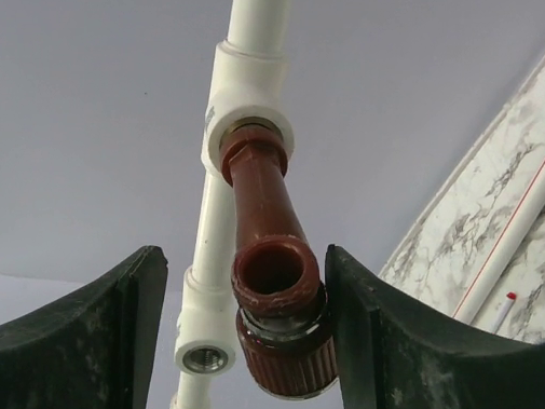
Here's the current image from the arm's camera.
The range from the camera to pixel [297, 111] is 60.9 centimetres.
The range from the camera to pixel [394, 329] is 7.9 centimetres.
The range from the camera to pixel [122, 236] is 81.8 centimetres.
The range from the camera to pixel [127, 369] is 10.9 centimetres.
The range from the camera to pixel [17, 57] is 51.3 centimetres.
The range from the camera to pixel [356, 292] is 10.4 centimetres.
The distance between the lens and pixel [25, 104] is 56.9 centimetres.
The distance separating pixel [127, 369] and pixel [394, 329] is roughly 7.1 centimetres.
